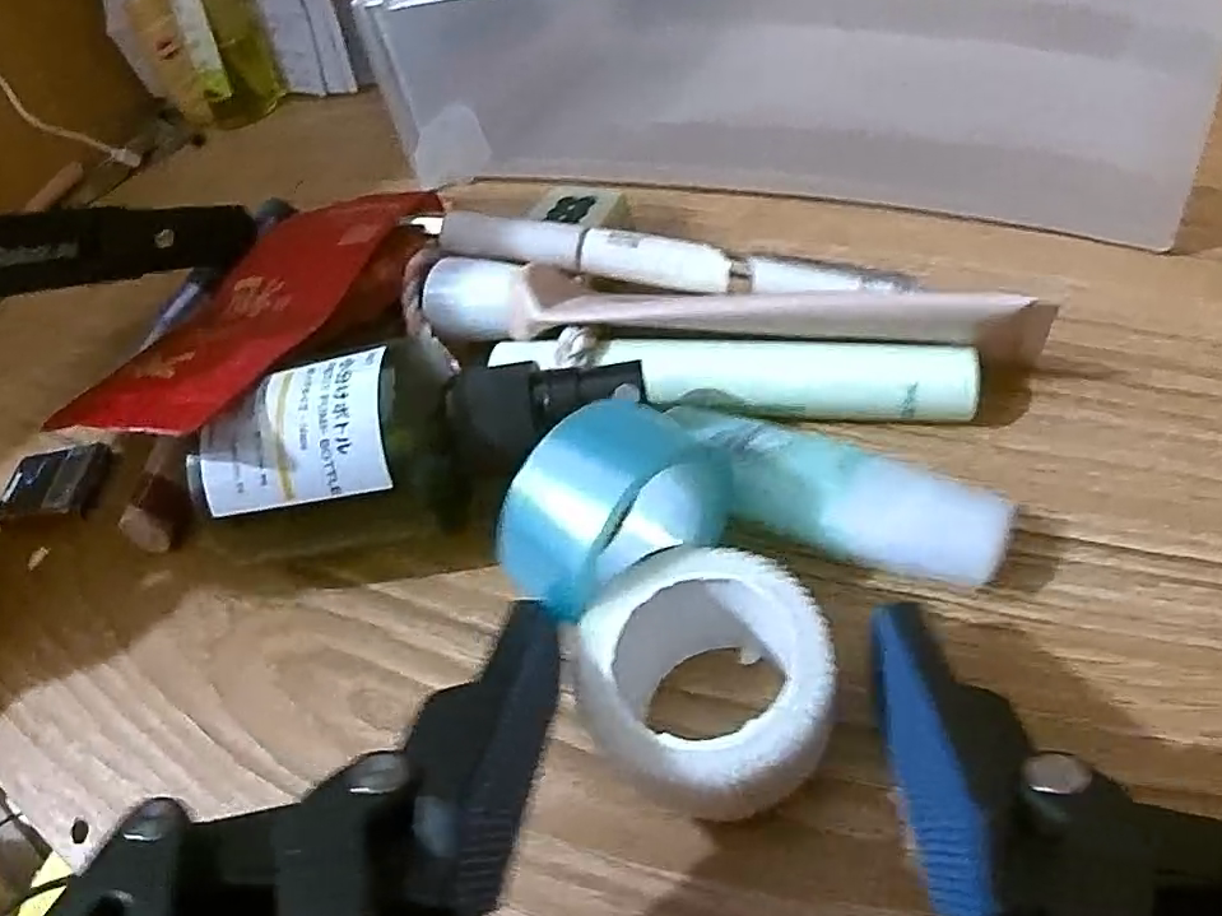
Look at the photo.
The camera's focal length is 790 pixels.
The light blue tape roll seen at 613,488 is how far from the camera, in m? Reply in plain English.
The distance between the lens and the light blue tape roll seen at 613,488 is 0.120 m.
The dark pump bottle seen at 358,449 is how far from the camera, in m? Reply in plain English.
The distance between the lens and the dark pump bottle seen at 358,449 is 0.132 m.
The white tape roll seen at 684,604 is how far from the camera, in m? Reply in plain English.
The distance between the lens and the white tape roll seen at 684,604 is 0.121 m.
